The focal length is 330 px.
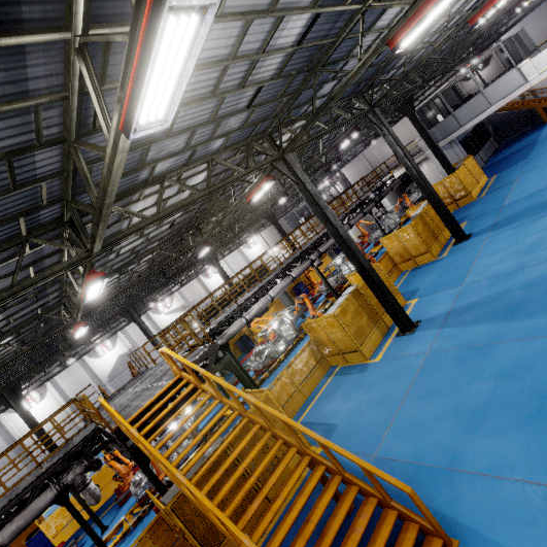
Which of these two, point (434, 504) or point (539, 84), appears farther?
point (539, 84)

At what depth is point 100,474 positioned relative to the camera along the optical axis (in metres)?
17.3

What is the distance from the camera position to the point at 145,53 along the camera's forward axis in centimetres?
279

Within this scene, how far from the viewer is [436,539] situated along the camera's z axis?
559cm

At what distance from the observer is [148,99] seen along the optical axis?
3.31m

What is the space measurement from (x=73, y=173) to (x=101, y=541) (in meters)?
12.3

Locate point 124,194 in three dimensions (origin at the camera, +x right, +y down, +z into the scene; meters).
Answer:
(-3.93, -2.07, 8.41)

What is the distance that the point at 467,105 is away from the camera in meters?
23.9

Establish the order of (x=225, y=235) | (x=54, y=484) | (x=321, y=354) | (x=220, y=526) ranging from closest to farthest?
(x=220, y=526) < (x=54, y=484) < (x=321, y=354) < (x=225, y=235)

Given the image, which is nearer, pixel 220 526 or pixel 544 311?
pixel 220 526

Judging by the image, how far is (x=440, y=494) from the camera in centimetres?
644

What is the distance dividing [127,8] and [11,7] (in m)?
1.36

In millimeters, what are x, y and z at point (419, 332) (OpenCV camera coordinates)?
(5198, 2119, 12185)

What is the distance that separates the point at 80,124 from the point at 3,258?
439 centimetres

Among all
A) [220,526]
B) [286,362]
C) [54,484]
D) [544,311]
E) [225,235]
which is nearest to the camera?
[220,526]

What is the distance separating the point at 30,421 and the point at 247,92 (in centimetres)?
1987

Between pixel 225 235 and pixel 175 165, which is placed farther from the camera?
pixel 225 235

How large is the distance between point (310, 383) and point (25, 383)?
29725 millimetres

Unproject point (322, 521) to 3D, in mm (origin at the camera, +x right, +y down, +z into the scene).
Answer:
(1095, 5642, 7493)

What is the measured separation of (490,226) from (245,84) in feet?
47.3

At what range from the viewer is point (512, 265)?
1228 cm

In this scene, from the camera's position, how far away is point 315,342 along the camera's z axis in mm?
14108

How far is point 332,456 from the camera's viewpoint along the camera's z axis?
6543mm
